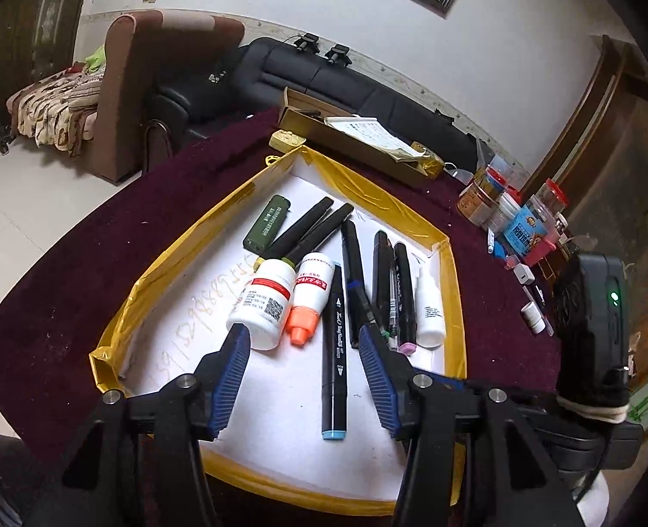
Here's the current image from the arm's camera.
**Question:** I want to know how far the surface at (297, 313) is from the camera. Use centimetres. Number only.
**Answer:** 17.7

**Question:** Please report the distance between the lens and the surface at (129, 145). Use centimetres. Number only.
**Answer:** 97.2

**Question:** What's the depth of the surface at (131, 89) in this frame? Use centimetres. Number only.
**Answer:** 74.5

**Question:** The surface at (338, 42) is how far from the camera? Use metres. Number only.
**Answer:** 1.249

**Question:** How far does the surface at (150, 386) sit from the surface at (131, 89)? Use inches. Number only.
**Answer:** 50.3

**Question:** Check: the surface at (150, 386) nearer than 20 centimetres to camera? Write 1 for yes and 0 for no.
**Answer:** 1

